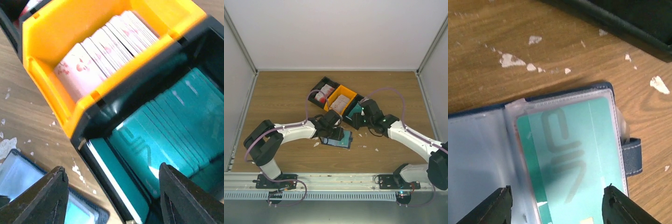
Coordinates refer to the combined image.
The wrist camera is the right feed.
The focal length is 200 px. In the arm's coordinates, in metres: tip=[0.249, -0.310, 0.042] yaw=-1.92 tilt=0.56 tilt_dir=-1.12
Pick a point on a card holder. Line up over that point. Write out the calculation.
Card holder: at (452, 156)
Spot straight below the gripper: (542, 187)
Offset right in the image ≈ -0.045 m
Offset up in the image ≈ 0.021 m
Image right, in the arm's axes = (cos(yaw), sin(yaw)) = (cos(-1.92), sin(-1.92)) = (-0.342, -0.940)
Image up, in the arm's axes = (-sin(yaw), cos(yaw)) = (0.940, -0.342)
Move = offset right × image right + offset up × image up = -0.045 × (-0.342, -0.940) + 0.021 × (0.940, -0.342) = (0.035, 0.035) m
Target = tip + move = (0.249, -0.310) + (0.035, 0.035) = (0.284, -0.275) m
Length of the move = √(0.035² + 0.035²) = 0.049 m
Lined up before the move (within 0.02 m)? 0.049 ≥ 0.02, so no
